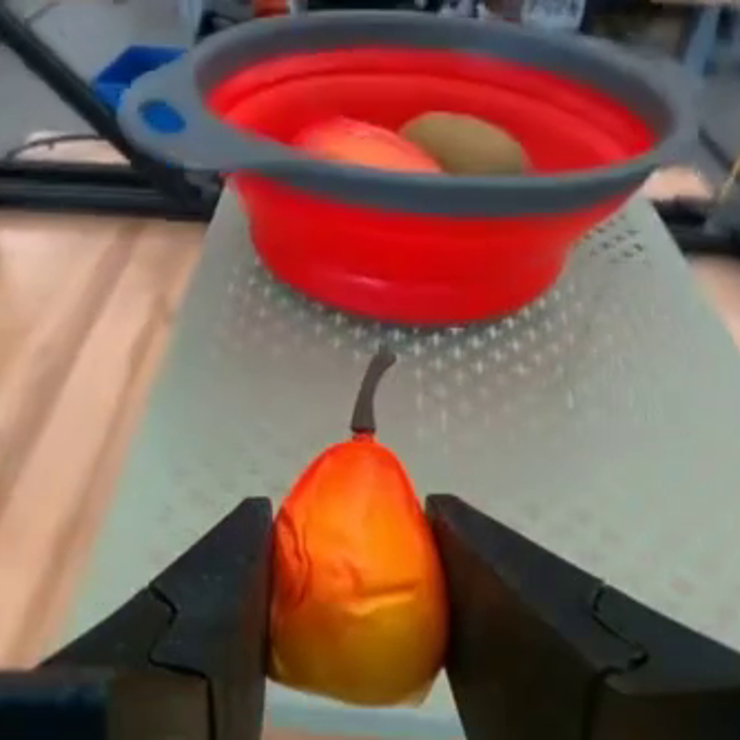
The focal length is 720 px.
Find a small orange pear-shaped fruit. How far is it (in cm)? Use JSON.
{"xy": [357, 623], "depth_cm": 8.4}
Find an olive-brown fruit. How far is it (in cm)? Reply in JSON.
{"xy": [473, 147], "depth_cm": 31.3}
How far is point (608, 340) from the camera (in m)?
0.285
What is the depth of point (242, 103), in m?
0.318
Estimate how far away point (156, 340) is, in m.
0.529
